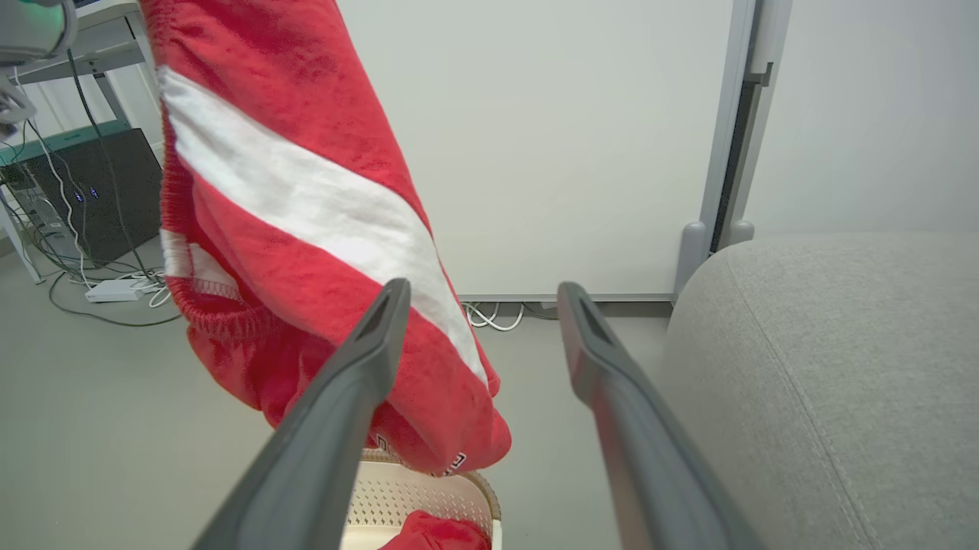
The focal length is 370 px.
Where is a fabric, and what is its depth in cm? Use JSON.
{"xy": [297, 228], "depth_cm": 11.7}
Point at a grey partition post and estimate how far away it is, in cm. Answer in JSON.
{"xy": [678, 512], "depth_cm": 5.1}
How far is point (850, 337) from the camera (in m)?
0.265
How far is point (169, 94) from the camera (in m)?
0.105
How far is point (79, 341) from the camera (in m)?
1.036
